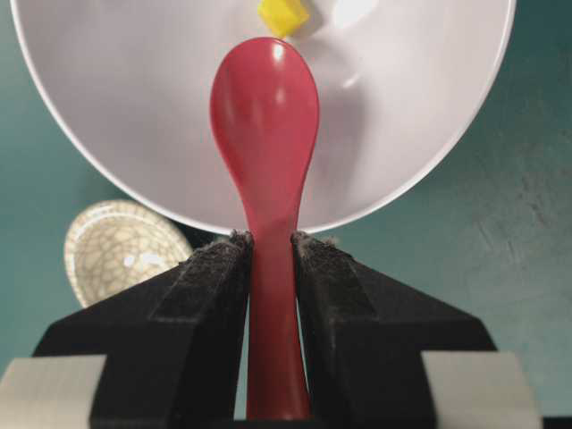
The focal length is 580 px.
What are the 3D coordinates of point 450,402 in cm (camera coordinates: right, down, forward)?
(2.1, 2.2, 7.2)

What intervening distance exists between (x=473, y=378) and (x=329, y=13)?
0.172 metres

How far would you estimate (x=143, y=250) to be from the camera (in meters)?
0.270

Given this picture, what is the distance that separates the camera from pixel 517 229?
0.842 feet

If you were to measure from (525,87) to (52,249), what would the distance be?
0.237 metres

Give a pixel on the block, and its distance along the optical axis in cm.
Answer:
(281, 15), 20.8 cm

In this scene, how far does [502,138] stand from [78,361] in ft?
0.685

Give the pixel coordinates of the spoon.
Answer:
(266, 115)

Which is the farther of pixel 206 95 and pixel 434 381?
pixel 206 95

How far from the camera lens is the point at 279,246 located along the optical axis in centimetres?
16.3

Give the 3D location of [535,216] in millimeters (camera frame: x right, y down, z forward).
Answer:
(110, -3, 253)

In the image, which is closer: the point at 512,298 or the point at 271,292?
the point at 271,292

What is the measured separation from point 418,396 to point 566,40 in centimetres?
19.7

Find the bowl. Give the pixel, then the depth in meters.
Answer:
(133, 108), 0.207 meters

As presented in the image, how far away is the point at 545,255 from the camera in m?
0.260

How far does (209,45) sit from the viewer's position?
223 millimetres

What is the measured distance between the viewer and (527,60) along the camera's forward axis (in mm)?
226

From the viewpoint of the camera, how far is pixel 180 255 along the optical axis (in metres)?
0.251

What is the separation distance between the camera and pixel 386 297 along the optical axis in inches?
3.87

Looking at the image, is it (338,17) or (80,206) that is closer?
(338,17)
